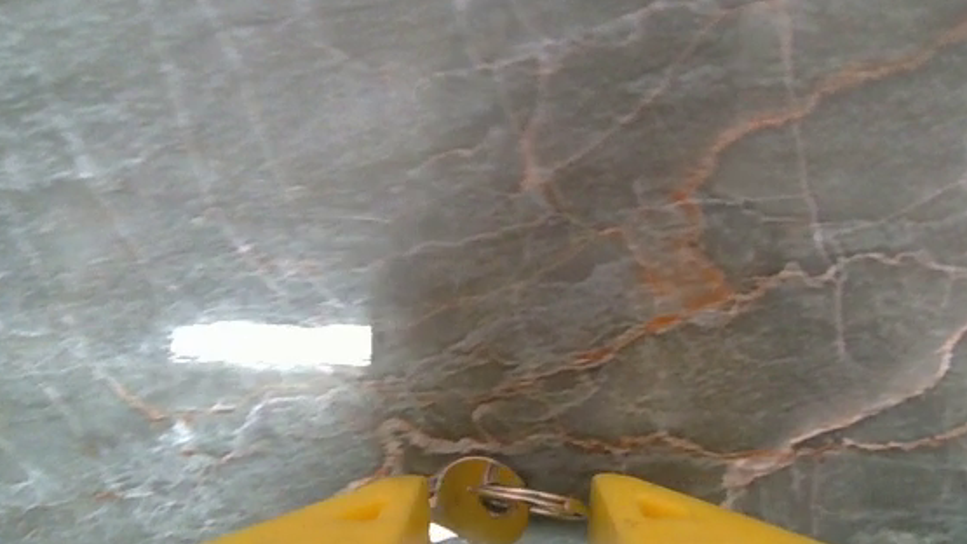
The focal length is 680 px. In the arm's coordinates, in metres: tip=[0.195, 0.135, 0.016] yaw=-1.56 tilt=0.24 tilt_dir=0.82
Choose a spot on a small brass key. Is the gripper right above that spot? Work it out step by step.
Small brass key: pixel (476, 506)
Where the gripper would land: (514, 489)
Gap right in the image ≈ -0.006 m
Gap up in the image ≈ -0.003 m
Image right, in the arm's axes = (cos(yaw), sin(yaw)) = (cos(-1.56), sin(-1.56)) = (0.011, -1.000)
Image up, in the arm's axes = (-sin(yaw), cos(yaw)) = (1.000, 0.011)
Move = gap right × image right + gap up × image up = -0.006 × (0.011, -1.000) + (-0.003) × (1.000, 0.011) = (-0.003, 0.006) m
Goal = tip + move = (0.195, 0.135) + (-0.003, 0.006) = (0.192, 0.141) m
Length of the move = √((-0.003)² + 0.006²) = 0.007 m
Lined up (within 0.02 m)? 0.007 < 0.02, so yes
